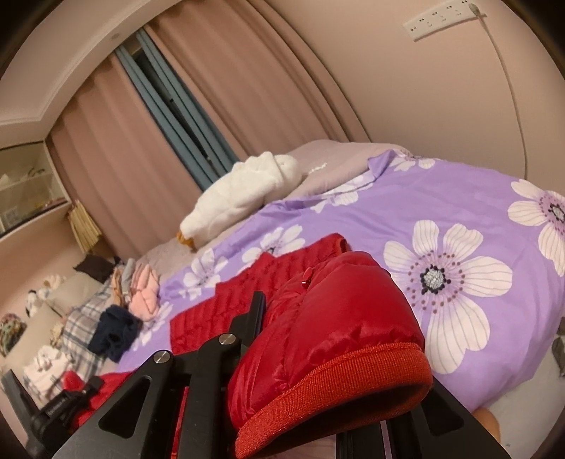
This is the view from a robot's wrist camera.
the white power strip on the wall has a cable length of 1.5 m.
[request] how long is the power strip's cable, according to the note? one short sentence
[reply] the power strip's cable is 1.5 m long.
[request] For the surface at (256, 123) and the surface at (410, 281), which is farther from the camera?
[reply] the surface at (256, 123)
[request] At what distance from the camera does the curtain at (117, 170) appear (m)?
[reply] 1.27m
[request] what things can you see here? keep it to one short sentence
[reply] a red padded garment, a bed with a floral sheet, a white fluffy item, curtains, a power strip on the wall and a pile of clothes.
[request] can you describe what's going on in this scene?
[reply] this is a bedroom seen from a camera on a gripper, with a puffy red garment right up close in front of it. behind that is a bed with a patterned sheet, and there are curtains along the wall. a pile of clothes and fabric sits off to the left.
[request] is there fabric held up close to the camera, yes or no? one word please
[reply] yes
